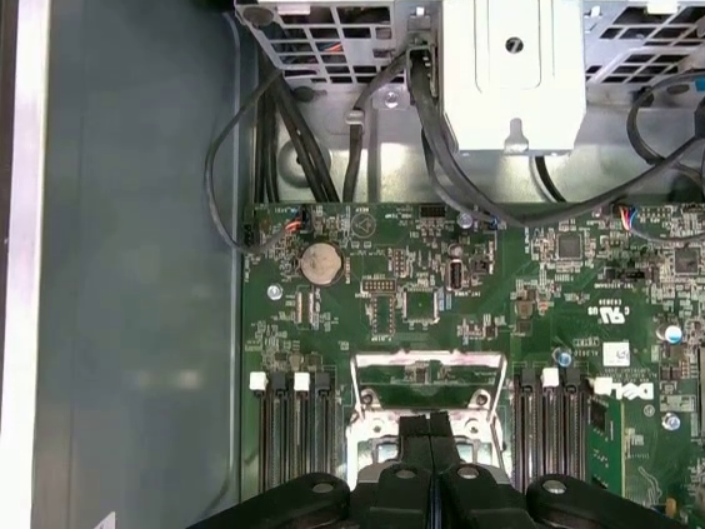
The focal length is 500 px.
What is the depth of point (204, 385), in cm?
20.7
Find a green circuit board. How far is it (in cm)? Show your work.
Location: (576, 294)
Edge pixels: (242, 351), (697, 367)
Size in pixels = sqrt((697 - 242)^2 + (367 - 351)^2) = 455 px
Physical size: about 22.4 cm
Distance from the camera = focal length * physical size / size in pixels = 500 * 22.4 / 455 = 24.6 cm
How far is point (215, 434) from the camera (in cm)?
21.9
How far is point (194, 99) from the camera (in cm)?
19.6
